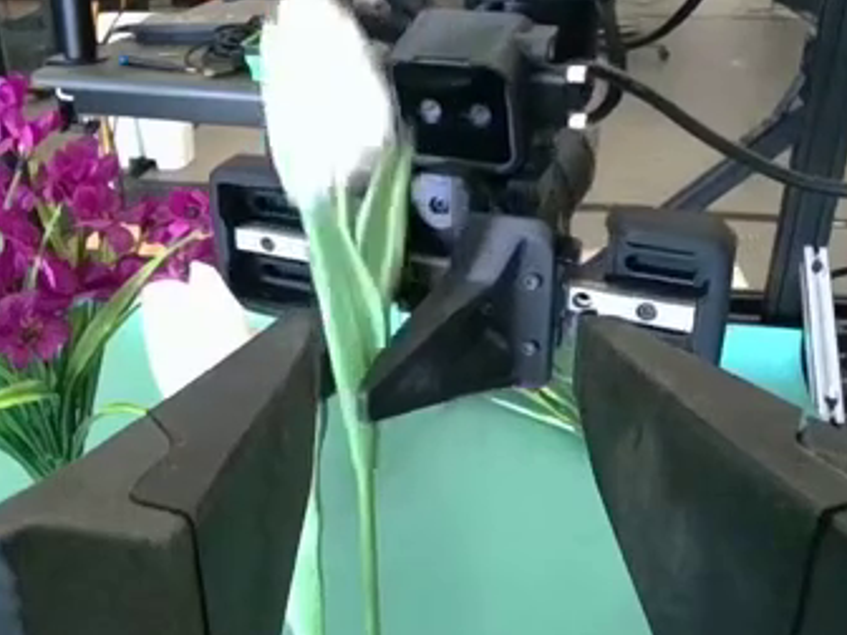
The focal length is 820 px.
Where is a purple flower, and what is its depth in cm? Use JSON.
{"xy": [26, 331], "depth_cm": 32.9}
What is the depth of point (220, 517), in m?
0.064
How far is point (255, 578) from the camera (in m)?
0.075
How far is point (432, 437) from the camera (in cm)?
65.9
